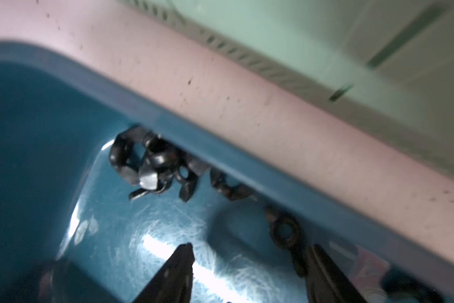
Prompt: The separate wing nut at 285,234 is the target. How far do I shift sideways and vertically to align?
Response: 17 mm to the right / 1 mm up

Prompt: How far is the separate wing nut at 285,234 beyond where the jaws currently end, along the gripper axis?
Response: 11 mm

